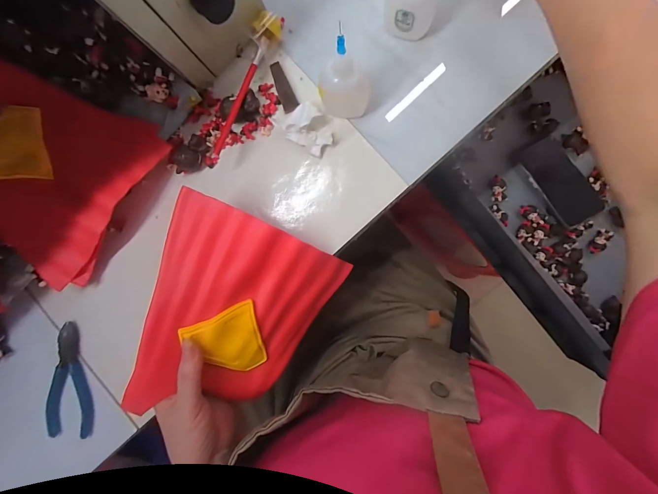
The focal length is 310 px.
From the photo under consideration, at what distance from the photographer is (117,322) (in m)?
0.364

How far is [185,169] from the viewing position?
0.326 meters

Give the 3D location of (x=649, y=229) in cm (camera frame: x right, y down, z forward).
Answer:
(21.7, -1.2, 21.2)

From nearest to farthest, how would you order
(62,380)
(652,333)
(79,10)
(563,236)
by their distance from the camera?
(652,333), (79,10), (62,380), (563,236)

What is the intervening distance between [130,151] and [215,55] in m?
0.139

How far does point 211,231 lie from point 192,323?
0.086m

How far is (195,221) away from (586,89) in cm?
32.2

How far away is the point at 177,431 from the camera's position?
10.82 inches

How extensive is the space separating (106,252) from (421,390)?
342 millimetres

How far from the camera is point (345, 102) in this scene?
11.40 inches

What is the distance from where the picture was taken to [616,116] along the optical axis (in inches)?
8.48

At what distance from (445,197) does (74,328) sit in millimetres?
541

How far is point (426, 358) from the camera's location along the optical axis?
0.868ft

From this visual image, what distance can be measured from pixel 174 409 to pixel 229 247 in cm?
15.4

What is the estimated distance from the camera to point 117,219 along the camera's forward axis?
34.1 cm

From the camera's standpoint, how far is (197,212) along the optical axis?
0.275 meters

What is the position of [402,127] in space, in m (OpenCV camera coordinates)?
(0.073, -0.119, 0.312)

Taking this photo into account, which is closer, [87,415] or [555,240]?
[87,415]

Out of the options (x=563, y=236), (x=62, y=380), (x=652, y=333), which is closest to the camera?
(x=652, y=333)

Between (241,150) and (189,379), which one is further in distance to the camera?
(241,150)

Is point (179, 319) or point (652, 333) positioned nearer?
point (652, 333)

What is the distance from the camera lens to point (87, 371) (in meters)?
0.359

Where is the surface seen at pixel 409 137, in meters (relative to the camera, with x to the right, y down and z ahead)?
(0.080, -0.108, 0.312)
